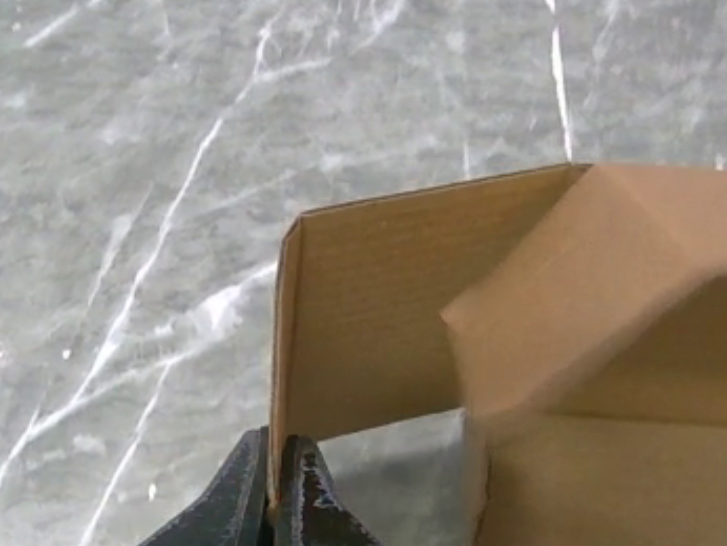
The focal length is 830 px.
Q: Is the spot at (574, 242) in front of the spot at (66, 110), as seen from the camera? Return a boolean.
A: true
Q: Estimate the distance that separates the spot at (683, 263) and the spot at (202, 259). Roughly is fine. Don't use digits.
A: one hundred sixty-six millimetres
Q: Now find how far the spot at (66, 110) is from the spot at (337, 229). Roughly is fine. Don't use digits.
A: one hundred eighty-one millimetres
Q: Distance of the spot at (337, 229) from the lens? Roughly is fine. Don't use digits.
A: one hundred thirty-nine millimetres
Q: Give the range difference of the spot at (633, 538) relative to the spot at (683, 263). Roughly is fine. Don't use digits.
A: ninety-two millimetres
